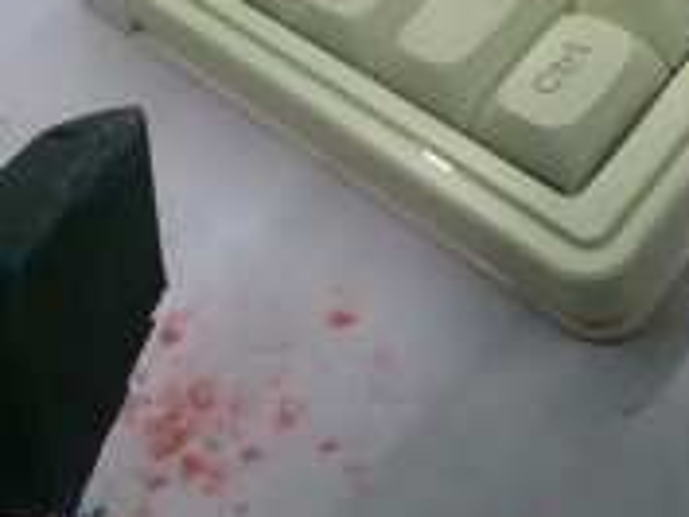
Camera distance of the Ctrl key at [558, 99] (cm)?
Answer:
10.9
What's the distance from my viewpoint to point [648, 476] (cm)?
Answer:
11.3
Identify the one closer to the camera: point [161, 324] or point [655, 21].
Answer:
point [655, 21]
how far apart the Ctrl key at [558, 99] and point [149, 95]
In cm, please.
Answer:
9.9
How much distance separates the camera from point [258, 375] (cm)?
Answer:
14.2
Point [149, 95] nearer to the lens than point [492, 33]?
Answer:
no
